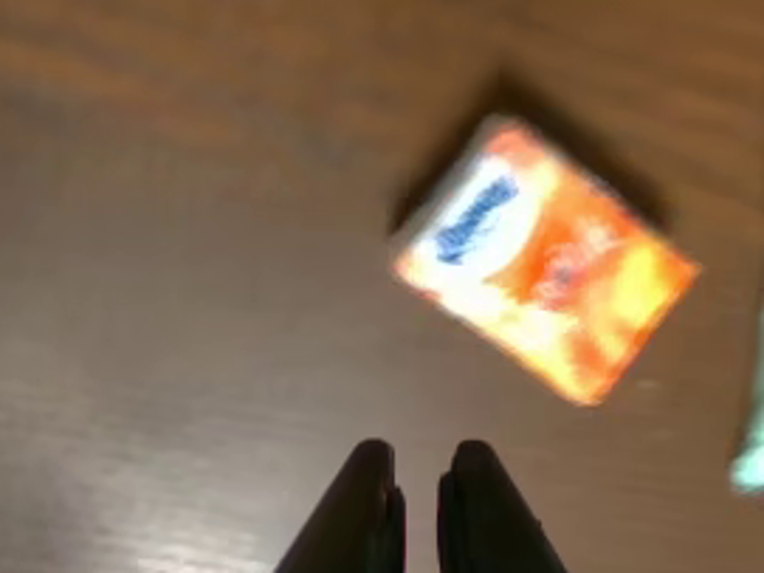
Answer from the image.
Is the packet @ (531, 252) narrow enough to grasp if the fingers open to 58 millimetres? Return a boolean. False
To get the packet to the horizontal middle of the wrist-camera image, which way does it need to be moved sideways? left
